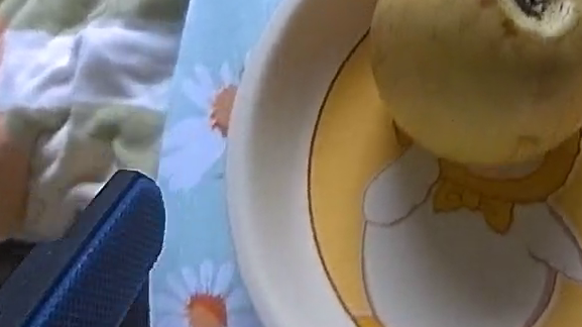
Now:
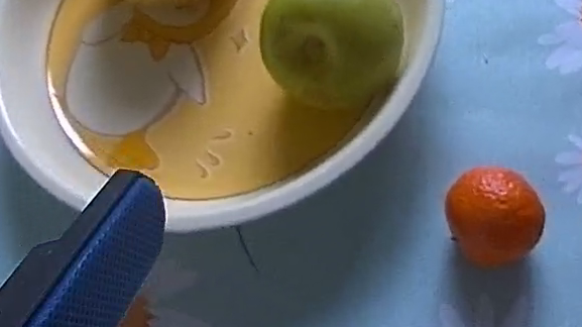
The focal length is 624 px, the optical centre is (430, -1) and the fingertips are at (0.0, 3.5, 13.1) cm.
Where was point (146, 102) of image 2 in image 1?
[513, 299]
